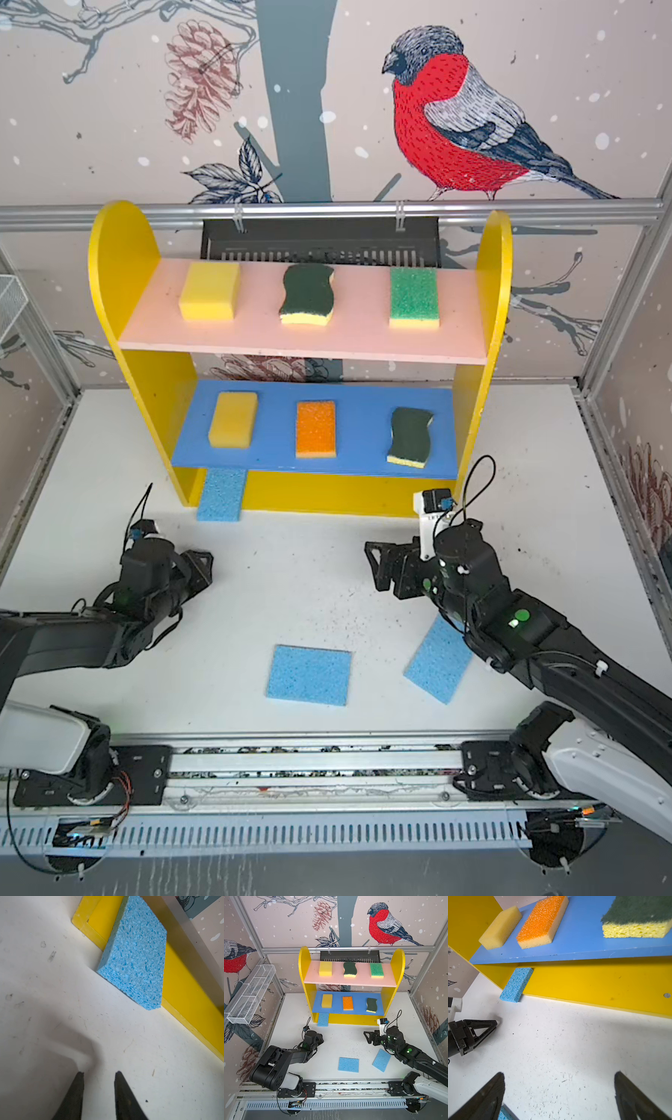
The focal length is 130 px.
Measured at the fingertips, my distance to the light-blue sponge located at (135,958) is 10.6 centimeters.
